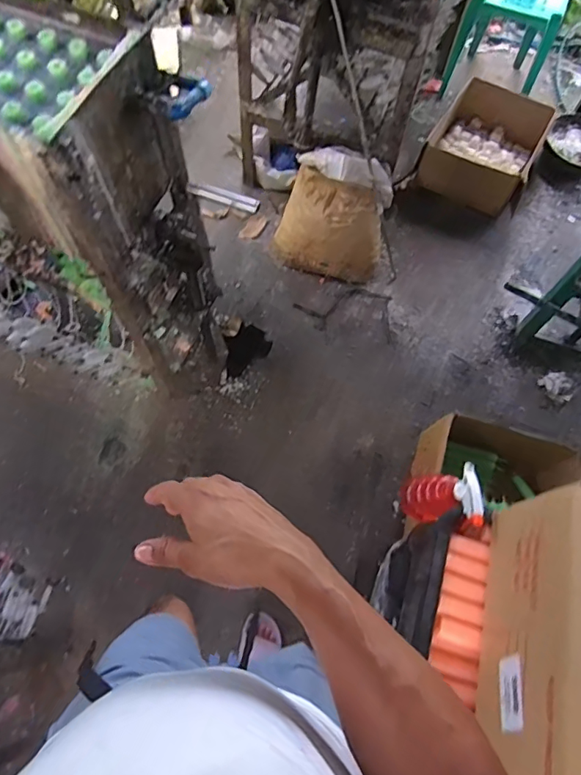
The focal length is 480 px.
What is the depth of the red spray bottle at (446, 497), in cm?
81.7
